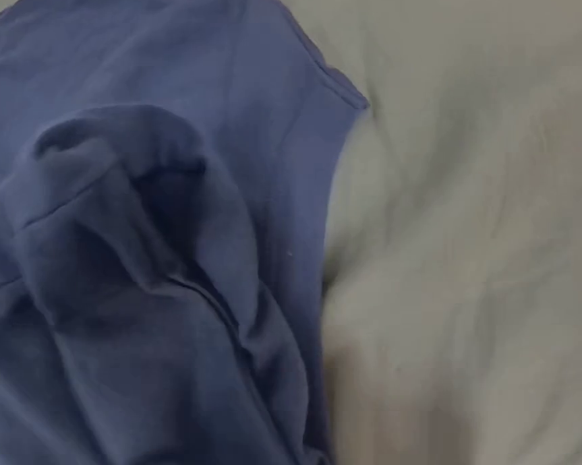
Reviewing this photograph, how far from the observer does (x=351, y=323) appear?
95 millimetres

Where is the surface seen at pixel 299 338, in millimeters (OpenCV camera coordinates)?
(2, 28, 97)

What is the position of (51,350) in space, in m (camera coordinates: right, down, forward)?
(-0.074, 0.032, 0.099)

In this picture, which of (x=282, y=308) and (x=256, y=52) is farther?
(x=256, y=52)

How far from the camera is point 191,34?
0.150 m

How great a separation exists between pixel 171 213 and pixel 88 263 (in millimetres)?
29

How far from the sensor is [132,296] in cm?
10.2

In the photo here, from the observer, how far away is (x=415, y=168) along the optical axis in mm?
113

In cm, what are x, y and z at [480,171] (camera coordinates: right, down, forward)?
(5.8, -2.1, 11.0)

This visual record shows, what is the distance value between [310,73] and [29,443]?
0.512ft

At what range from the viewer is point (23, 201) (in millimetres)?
109

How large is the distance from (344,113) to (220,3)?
8.6 centimetres

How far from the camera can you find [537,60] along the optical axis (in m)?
0.132

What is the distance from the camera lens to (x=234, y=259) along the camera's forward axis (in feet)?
0.342

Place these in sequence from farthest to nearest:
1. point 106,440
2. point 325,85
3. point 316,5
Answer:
1. point 316,5
2. point 325,85
3. point 106,440

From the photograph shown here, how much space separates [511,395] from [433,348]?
2.6cm

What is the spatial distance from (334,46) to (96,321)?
0.418 ft

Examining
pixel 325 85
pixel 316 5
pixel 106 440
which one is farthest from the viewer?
pixel 316 5

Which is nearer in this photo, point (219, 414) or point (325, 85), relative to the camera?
point (219, 414)

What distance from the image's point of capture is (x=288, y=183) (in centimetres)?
11.9

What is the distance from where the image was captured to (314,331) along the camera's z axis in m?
0.097

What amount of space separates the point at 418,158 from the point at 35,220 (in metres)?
0.121

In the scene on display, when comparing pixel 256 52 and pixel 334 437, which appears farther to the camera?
pixel 256 52
